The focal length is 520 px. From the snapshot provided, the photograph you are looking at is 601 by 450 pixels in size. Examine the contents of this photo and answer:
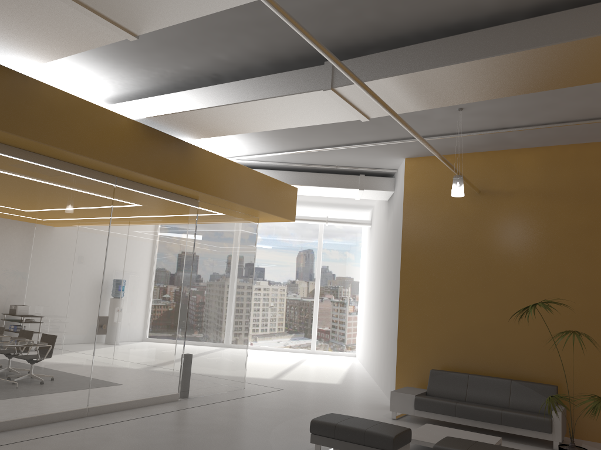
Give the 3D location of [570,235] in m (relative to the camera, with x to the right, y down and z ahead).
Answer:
(4.20, 0.17, 8.11)

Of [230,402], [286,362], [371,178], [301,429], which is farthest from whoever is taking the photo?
[286,362]

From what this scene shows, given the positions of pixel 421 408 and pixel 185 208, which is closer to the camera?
pixel 421 408

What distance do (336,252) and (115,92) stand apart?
11218 mm

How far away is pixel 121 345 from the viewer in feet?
24.4

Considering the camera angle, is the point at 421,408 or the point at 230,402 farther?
the point at 230,402

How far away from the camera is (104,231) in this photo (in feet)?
23.6

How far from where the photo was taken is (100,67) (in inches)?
262

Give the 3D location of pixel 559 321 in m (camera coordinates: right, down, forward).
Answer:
(3.98, 1.49, 8.01)

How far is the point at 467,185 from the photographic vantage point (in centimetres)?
907

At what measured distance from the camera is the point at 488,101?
6.87 meters

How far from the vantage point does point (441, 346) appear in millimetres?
8870

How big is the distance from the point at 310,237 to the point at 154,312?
10.2m

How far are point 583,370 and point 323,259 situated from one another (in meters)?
10.5

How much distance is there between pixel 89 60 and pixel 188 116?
4.48ft

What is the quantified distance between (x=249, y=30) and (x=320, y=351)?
13.3 meters

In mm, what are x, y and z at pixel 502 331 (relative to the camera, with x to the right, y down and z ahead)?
(3256, 1730, 8407)

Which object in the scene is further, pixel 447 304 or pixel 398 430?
pixel 447 304

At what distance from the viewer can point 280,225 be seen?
17.8 metres

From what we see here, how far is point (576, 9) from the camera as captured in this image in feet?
14.5

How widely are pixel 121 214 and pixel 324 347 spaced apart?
11120mm

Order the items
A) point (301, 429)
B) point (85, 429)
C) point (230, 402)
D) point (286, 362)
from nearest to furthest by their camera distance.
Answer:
point (85, 429) < point (301, 429) < point (230, 402) < point (286, 362)

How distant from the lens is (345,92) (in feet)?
18.6
